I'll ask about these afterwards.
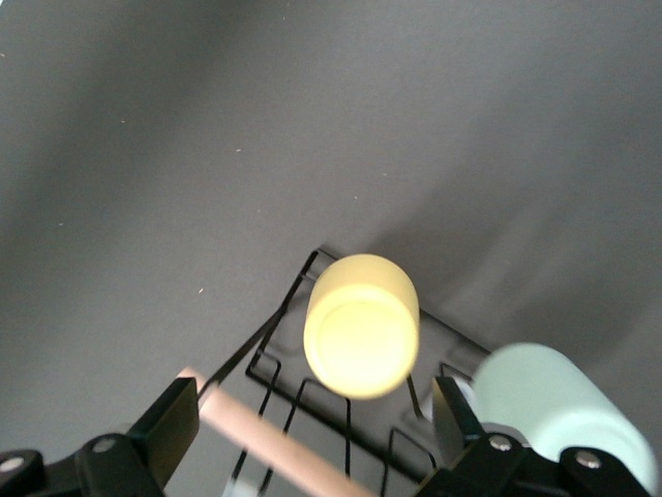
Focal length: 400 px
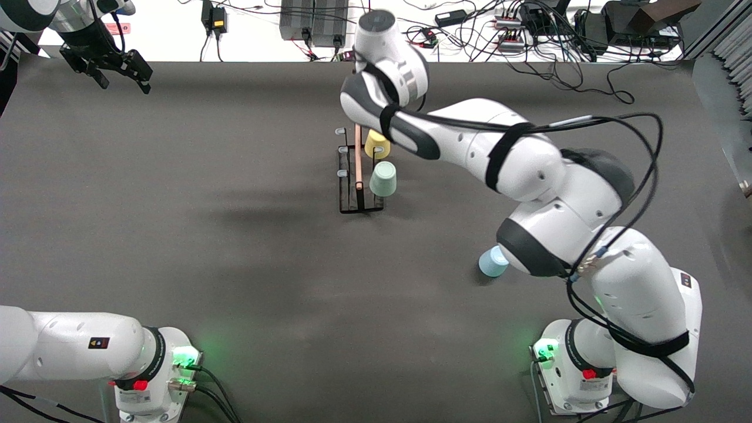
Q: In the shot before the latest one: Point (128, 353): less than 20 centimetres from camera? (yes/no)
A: No.
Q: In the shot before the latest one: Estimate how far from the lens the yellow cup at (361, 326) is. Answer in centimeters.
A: 19.4 centimetres.
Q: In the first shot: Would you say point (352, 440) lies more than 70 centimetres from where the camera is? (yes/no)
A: No.
